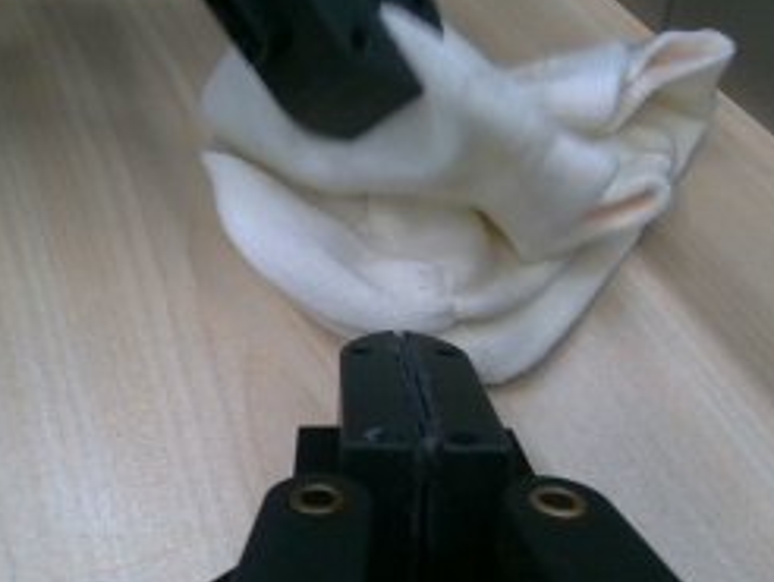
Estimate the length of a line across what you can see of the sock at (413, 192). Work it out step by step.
Actual span ~ 8.9 cm
Edges: (212, 177), (661, 212)
Span in pixels = sqrt((661 - 212)**2 + (212 - 177)**2) = 450 px
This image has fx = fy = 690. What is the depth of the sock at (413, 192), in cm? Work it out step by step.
Depth = focal length * actual span / span in pixels = 690 * 8.9 / 450 = 13.6 cm
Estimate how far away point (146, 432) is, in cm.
13.6
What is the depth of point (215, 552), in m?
0.12
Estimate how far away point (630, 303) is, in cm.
13.8
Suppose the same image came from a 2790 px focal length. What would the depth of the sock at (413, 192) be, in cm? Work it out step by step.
Depth = focal length * actual span / span in pixels = 2790 * 8.9 / 450 = 55.2 cm
